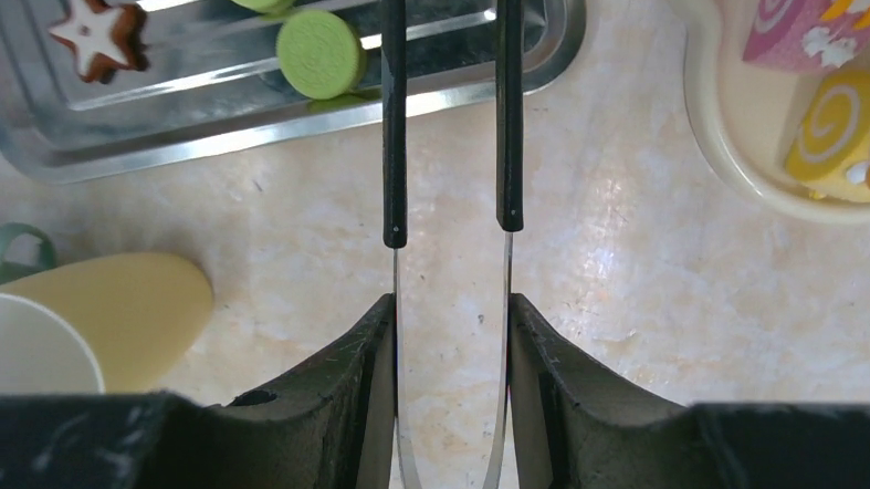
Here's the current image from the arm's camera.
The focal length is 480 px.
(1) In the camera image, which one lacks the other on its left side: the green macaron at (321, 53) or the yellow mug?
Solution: The yellow mug.
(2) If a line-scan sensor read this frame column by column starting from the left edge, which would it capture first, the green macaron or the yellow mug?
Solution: The yellow mug.
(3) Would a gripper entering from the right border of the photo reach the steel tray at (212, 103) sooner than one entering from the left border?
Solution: No.
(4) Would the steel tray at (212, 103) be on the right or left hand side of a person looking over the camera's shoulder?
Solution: Left.
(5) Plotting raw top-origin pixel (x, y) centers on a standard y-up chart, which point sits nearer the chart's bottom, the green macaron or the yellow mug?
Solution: The green macaron.
